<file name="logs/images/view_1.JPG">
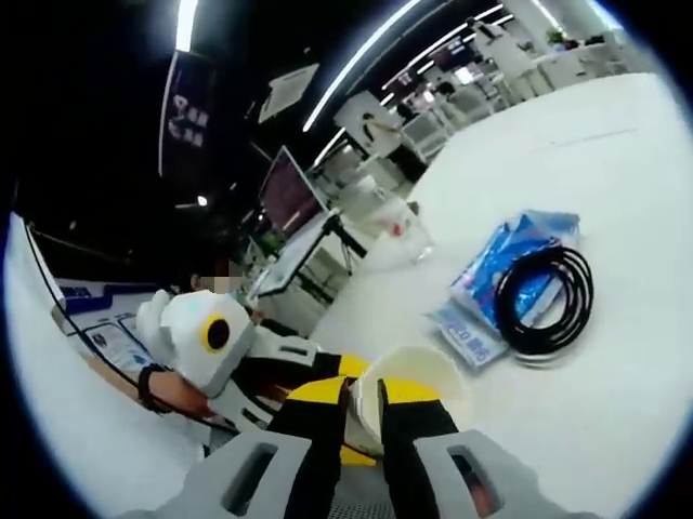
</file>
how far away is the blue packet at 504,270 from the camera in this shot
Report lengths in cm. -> About 21.6 cm
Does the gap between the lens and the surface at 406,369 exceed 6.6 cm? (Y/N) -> Y
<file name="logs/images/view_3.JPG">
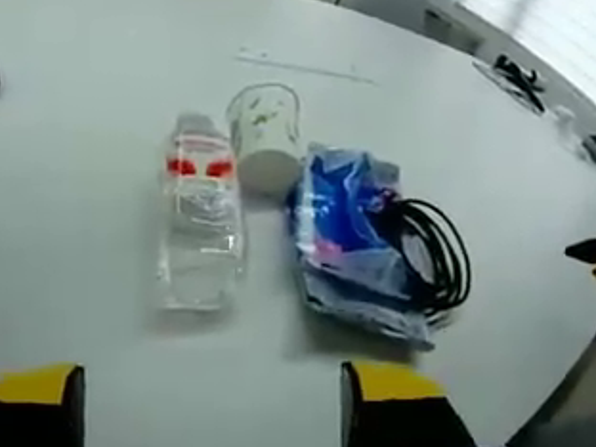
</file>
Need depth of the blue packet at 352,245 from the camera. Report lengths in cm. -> About 30.6 cm
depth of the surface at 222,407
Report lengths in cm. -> About 21.1 cm
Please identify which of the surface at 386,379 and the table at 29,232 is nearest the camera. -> The surface at 386,379
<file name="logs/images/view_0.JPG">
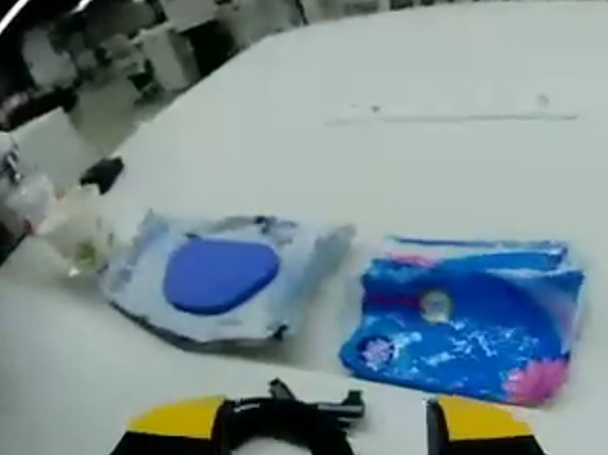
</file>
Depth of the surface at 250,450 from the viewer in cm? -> About 19.4 cm
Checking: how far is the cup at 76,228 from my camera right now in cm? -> About 32.8 cm
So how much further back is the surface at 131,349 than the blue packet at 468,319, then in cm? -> About 7.7 cm
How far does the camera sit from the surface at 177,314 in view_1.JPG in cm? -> About 12.5 cm
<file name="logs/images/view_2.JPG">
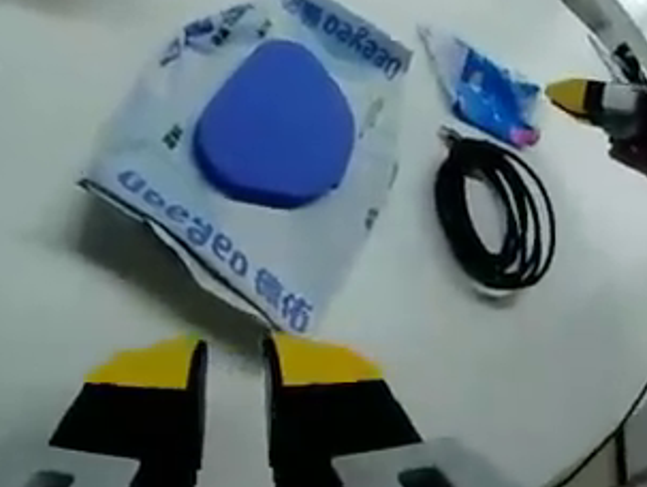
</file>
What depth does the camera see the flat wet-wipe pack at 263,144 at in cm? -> About 20.3 cm
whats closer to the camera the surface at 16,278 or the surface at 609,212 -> The surface at 16,278
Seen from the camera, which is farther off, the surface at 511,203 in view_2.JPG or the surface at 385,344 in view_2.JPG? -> The surface at 511,203 in view_2.JPG
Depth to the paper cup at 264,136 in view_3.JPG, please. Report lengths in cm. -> About 32.2 cm
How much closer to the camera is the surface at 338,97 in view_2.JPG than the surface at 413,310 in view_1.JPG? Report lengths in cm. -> 9.2 cm
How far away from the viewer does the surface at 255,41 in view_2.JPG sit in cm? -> About 23.4 cm
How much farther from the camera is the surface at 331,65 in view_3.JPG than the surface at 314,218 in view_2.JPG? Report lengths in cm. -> 47.4 cm
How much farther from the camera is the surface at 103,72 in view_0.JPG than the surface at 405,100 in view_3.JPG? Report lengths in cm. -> 332.1 cm
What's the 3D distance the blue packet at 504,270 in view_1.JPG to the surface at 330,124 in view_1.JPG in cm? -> About 518.3 cm
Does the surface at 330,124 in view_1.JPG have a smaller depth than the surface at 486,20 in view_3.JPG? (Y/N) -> N
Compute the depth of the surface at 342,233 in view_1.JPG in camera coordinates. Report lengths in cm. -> About 79.4 cm
